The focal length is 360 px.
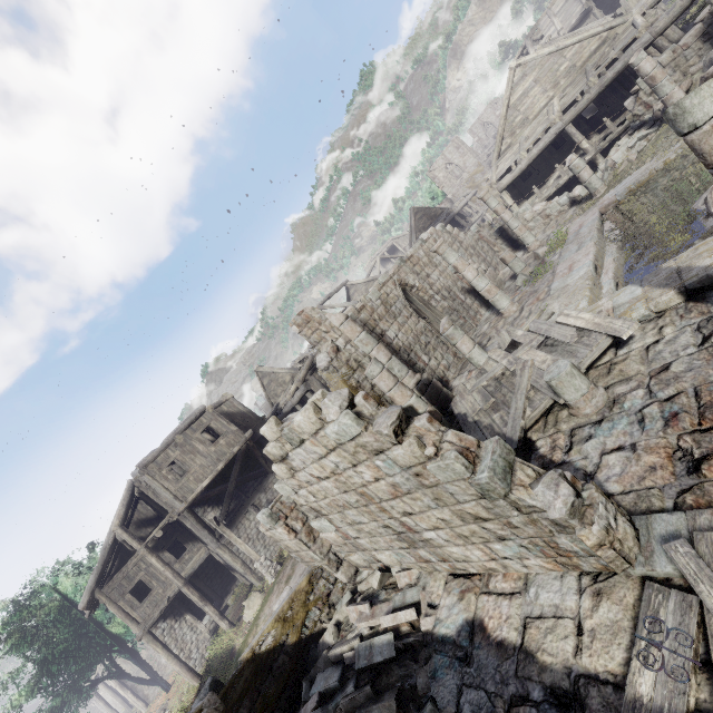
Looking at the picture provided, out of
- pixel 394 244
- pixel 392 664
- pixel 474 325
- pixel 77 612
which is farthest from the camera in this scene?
pixel 394 244

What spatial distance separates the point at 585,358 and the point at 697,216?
5577 millimetres

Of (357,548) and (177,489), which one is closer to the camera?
(357,548)

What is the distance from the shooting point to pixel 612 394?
653cm

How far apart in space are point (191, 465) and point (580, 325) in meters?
18.6

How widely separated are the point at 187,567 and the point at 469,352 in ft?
66.6

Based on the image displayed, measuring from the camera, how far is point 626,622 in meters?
3.85

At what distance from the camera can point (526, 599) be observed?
495cm

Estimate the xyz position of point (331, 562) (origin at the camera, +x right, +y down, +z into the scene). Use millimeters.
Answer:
(-602, 4937, 8562)

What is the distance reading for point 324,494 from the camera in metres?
7.03

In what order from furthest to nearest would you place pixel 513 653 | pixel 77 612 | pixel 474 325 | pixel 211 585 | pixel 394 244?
pixel 394 244, pixel 77 612, pixel 211 585, pixel 474 325, pixel 513 653

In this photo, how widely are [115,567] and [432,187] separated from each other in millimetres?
63812

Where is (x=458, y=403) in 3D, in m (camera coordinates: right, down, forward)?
(3.14, 1.46, 10.98)

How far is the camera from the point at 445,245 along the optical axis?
1352 cm

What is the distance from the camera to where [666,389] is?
562 centimetres

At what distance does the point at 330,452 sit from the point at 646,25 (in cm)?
2292

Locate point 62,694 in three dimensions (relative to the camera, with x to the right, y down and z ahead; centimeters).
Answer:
(-1841, 2121, 2236)

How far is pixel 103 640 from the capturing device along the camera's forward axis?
25.8 m

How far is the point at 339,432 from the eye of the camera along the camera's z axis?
5305 millimetres

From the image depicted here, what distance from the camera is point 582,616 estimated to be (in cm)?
423

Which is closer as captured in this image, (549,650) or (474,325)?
(549,650)

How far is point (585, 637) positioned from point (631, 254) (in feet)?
33.4

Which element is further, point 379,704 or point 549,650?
point 379,704
